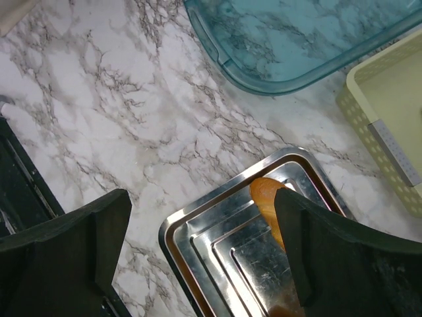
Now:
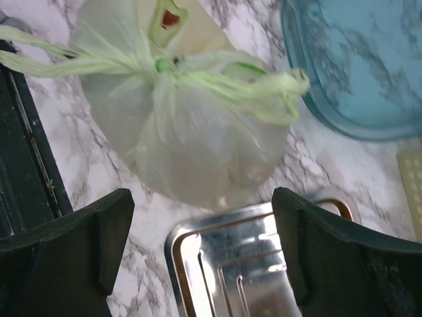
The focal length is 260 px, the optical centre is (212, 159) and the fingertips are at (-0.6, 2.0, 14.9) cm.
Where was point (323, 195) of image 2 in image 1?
[282, 155]
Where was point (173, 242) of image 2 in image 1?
[165, 235]
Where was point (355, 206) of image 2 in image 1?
[312, 156]
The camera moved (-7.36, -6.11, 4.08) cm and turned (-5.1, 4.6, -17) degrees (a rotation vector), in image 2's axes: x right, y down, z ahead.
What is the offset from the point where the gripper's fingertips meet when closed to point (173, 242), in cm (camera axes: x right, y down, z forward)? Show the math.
Same point in image 1: (165, 235)
Lens distortion: small
With the camera's turn undone = (165, 235) rotated by (5.1, -4.6, 17) degrees = (128, 192)
Disparity in y = 192 - 242 = -50 px
Pixels from centre = 192 - 159 = 33 px
Depth = (focal length * move down - pixels from centre * move ahead) / disparity = (260 * (-6.11) - 33 * 4.08) / (-50) = (-1588.6 - 134.64) / (-50) = -1723.24 / (-50) = 34.5 cm
Right of the camera = (x - centre x) * depth / focal length = (173 - 212) * 34.5 / 260 = -5.2 cm
Down from the camera = (y - centre y) * depth / focal length = (242 - 159) * 34.5 / 260 = 11.0 cm
Offset = (right, down, depth) - fingertips = (-5.2, 11.0, 34.5) - (-0.6, 2.0, 14.9) = (-4.6, 9.0, 19.6) cm
Between the fingers? no
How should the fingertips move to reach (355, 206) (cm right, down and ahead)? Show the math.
Same point in image 1: (312, 156)
Lens distortion: small
With the camera's turn undone = (312, 156) rotated by (5.1, -4.6, 17) degrees = (289, 159)
Disparity in x = 289 - 355 = -66 px
Pixels from centre = 289 - 212 = 77 px
Depth = (focal length * move right - pixels from centre * move ahead) / disparity = (260 * (-7.36) - 77 * 4.08) / (-66) = (-1913.6 - 314.16) / (-66) = -2227.76 / (-66) = 33.8 cm
Right of the camera = (x - centre x) * depth / focal length = (355 - 212) * 33.8 / 260 = 18.6 cm
Down from the camera = (y - centre y) * depth / focal length = (206 - 159) * 33.8 / 260 = 6.1 cm
Offset = (right, down, depth) - fingertips = (18.6, 6.1, 33.8) - (-0.6, 2.0, 14.9) = (19.2, 4.1, 18.9) cm
Between the fingers? no
